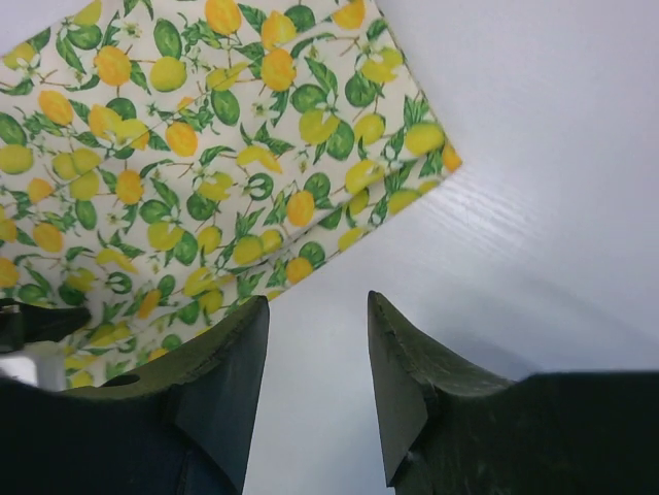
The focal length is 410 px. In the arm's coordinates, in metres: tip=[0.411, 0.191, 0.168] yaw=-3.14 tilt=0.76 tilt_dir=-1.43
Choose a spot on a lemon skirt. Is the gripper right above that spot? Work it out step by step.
Lemon skirt: at (202, 149)
Spot straight below the gripper: (350, 253)
Error right in the image ≈ -0.094 m
Error up in the image ≈ 0.070 m
Image right, in the arm's axes = (cos(yaw), sin(yaw)) = (cos(-3.14), sin(-3.14)) = (-1.000, -0.002)
Image up, in the arm's axes = (-sin(yaw), cos(yaw)) = (0.002, -1.000)
Move = error right * image right + error up * image up = -0.094 * (-1.000, -0.002) + 0.070 * (0.002, -1.000) = (0.094, -0.070) m
Target = tip + move = (0.411, 0.191) + (0.094, -0.070) = (0.505, 0.121) m
Length of the move = sqrt(0.094^2 + (-0.070)^2) = 0.117 m
Lined up (within 0.02 m)? 0.117 >= 0.02, so no
